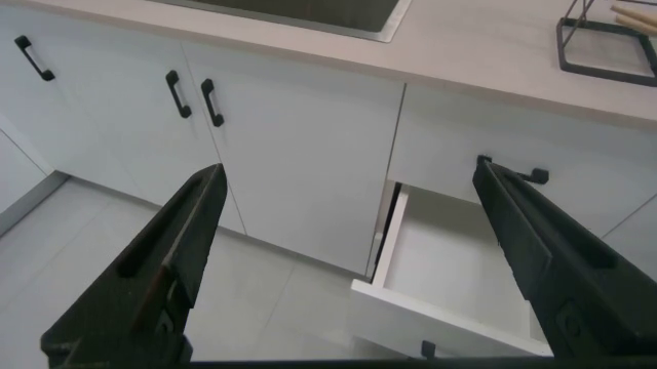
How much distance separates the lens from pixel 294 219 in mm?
886

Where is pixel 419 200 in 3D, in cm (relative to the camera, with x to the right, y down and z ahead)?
(23.7, 3.6, 83.8)

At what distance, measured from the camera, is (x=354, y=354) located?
947mm

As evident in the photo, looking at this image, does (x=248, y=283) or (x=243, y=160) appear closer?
(x=243, y=160)

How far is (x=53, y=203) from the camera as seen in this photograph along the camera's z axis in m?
1.257

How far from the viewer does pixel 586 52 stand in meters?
0.488

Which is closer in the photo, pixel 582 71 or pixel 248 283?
pixel 582 71

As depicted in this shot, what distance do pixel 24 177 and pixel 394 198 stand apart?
4.115 feet

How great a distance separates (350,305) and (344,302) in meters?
0.500

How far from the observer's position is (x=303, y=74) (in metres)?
0.544

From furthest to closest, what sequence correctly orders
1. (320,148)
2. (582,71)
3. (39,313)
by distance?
(39,313) > (320,148) > (582,71)

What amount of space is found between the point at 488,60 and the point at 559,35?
12.3 cm

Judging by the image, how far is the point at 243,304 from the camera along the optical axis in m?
1.037

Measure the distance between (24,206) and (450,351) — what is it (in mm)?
1424

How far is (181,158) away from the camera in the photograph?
86.2cm

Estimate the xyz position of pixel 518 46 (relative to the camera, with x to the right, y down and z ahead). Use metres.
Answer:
(0.301, -0.213, 0.520)

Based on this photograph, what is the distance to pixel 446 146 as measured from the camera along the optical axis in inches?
21.71
